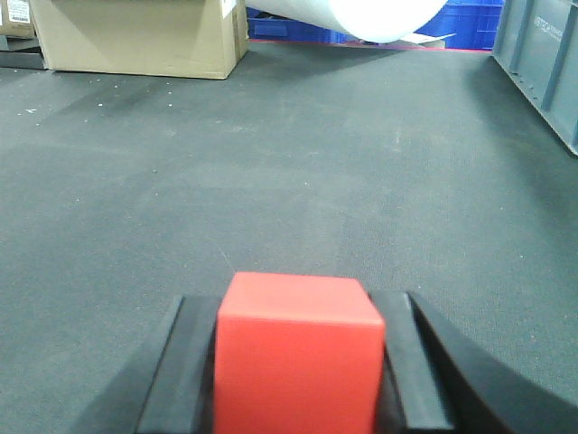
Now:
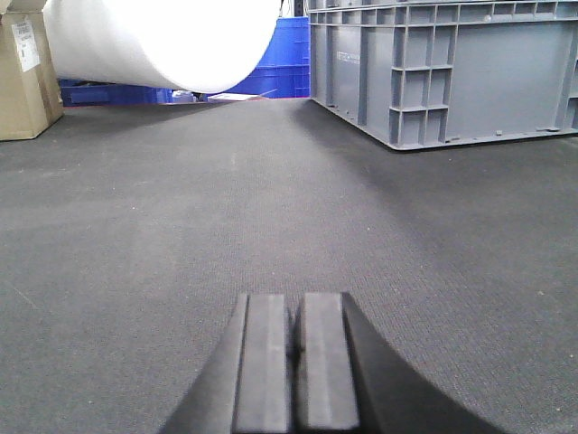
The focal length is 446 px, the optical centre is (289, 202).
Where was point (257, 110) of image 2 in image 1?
[430, 67]
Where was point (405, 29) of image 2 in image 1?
out of view
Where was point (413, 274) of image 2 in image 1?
[554, 323]
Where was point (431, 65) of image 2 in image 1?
out of view
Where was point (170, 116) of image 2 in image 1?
[341, 64]
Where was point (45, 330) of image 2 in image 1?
hidden
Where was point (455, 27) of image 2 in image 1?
out of view
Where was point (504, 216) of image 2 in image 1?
out of view
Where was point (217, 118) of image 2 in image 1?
[387, 74]
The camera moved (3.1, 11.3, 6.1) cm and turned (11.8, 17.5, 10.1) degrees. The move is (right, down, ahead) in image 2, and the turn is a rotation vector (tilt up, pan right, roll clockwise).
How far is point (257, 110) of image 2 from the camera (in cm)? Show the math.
In image 1: (430, 67)
Lens distortion: small
Without the rotation = (430, 67) rotated by (-11.8, -17.5, -10.1) degrees = (271, 157)
Disparity in y = 157 - 110 = 47 px
Pixels from centre = 157 - 202 = -45 px
Depth = (focal length · move down - pixels from centre · move ahead) / disparity = (446 · 11.3 - (-45) · 6.1) / 47 = (5039.8 - (-274.5)) / 47 = 5314.3 / 47 = 113.1 cm
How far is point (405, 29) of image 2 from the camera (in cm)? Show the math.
In image 1: out of view, so can't triangulate
Depth ≈ 68.6 cm
